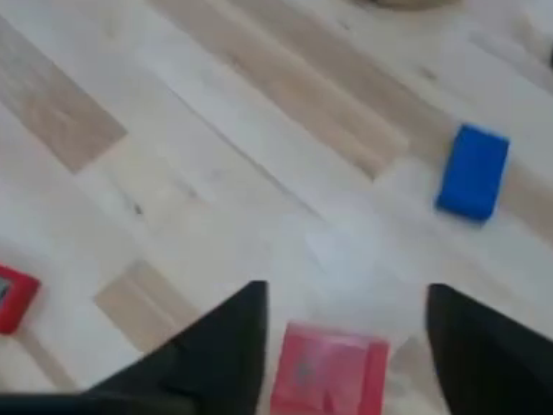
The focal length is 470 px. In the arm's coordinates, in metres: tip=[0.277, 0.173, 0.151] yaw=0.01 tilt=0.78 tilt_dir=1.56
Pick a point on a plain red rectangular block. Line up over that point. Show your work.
Plain red rectangular block: pixel (328, 375)
Where the gripper would land: (319, 372)
Gap right in the image ~ 0.005 m
Gap up in the image ~ -0.002 m
Image right, in the arm's axes = (cos(yaw), sin(yaw)) = (cos(0.01), sin(0.01)) = (1.000, 0.010)
Image up, in the arm's axes = (-sin(yaw), cos(yaw)) = (-0.010, 1.000)
Move = gap right * image right + gap up * image up = 0.005 * (1.000, 0.010) + (-0.002) * (-0.010, 1.000) = (0.005, -0.002) m
New position = tip + move = (0.277, 0.173) + (0.005, -0.002) = (0.282, 0.171) m
Distance to move = sqrt(0.005**2 + (-0.002)**2) = 0.005 m
Lined up to begin with (within 0.02 m)? 0.005 < 0.02, so yes
